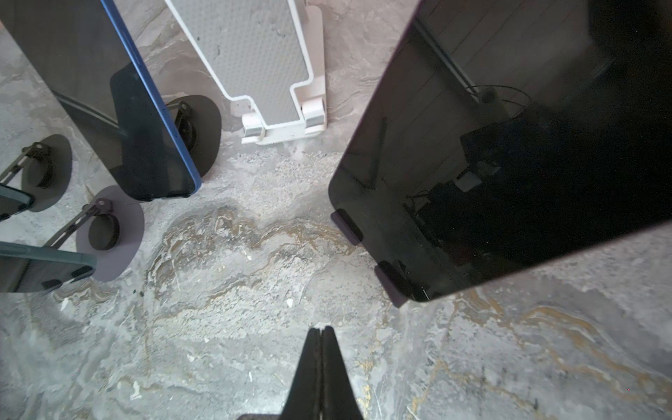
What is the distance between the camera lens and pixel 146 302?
8.16 inches

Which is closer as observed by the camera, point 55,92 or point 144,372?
point 55,92

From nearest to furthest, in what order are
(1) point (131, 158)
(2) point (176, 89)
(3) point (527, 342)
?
(3) point (527, 342) < (1) point (131, 158) < (2) point (176, 89)

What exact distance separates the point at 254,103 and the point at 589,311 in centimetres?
23.6

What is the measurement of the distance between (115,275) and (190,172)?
0.136m

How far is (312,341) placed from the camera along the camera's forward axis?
0.082 meters

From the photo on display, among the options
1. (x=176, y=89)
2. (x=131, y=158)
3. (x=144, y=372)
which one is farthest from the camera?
(x=176, y=89)

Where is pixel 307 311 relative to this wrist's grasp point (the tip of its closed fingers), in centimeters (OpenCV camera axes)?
(-0.8, 2.1, 7.6)

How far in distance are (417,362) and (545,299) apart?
0.082 m

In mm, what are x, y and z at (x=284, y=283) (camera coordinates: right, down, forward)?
(-27, 55, 178)

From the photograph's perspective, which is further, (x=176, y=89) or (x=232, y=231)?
(x=176, y=89)

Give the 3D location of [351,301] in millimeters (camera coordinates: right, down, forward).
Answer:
(22, 62, 163)

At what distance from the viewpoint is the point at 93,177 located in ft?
0.817

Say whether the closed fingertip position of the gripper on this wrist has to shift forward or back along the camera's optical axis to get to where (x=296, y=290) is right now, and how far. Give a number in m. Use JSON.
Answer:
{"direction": "forward", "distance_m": 0.080}

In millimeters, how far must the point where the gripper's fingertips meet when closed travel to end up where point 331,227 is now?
88

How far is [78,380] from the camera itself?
0.214 metres

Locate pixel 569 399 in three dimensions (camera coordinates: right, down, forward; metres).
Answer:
(0.136, 0.098, 0.127)

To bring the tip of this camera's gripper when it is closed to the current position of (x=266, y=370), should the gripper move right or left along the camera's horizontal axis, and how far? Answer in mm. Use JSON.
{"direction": "left", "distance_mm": 37}

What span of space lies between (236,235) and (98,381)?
17.9 centimetres

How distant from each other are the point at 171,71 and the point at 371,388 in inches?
12.48

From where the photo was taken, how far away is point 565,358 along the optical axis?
0.426 ft

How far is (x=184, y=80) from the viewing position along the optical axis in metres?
0.235

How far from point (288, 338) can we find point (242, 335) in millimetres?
38

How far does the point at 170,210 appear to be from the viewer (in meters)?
0.216

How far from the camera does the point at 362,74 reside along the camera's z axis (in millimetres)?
186

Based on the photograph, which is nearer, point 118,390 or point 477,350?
point 477,350

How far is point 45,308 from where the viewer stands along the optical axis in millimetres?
239
